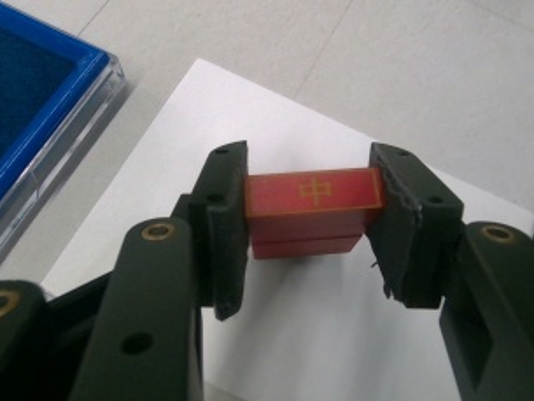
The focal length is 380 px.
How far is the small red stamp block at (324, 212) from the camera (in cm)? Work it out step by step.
Real span ≈ 3.4 cm
Opposite edges: (247, 217), (380, 209)
Span in pixels = √((380 − 247)² + (217 − 209)²) = 133 px
Distance from the camera = focal length × real span ÷ span in pixels = 380 × 3.4 ÷ 133 = 9.7 cm
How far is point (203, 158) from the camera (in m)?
0.14
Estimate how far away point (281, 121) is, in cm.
15.1
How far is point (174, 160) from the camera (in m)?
0.14
